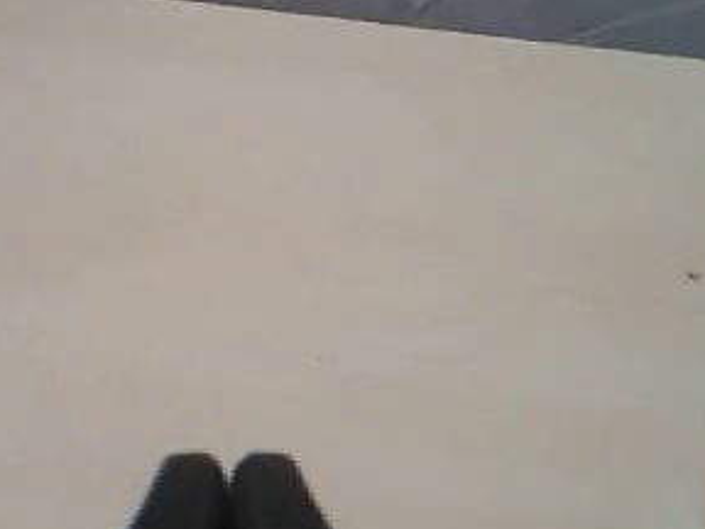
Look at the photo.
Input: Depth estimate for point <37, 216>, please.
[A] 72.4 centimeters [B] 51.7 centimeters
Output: B
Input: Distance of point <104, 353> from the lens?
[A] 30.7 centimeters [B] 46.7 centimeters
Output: B
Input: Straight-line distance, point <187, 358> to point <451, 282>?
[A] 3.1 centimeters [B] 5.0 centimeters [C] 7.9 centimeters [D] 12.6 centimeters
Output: D
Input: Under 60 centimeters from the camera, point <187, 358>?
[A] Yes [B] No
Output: A
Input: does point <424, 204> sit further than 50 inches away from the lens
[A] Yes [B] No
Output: B
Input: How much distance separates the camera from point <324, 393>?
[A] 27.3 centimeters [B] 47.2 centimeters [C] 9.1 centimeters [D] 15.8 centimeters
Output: B
